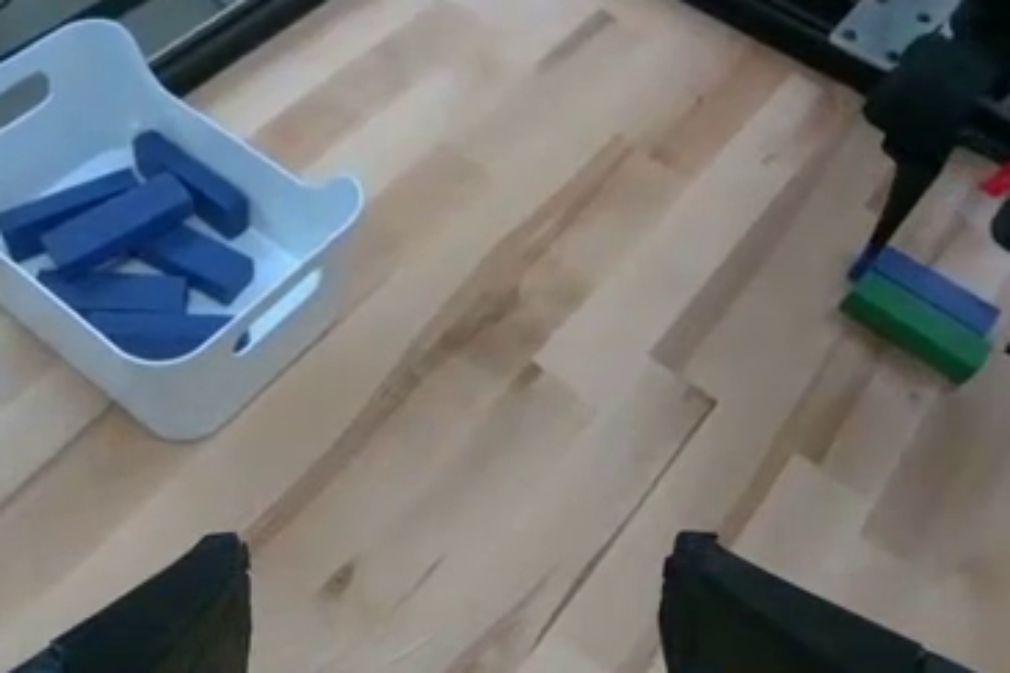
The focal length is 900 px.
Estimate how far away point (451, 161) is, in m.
0.531
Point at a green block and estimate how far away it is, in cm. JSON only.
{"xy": [881, 307], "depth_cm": 47.5}
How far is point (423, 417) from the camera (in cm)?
44.2
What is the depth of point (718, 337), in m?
0.477
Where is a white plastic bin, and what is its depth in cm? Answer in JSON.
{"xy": [78, 95], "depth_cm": 47.3}
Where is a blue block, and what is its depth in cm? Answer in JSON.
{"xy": [219, 199], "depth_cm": 46.7}
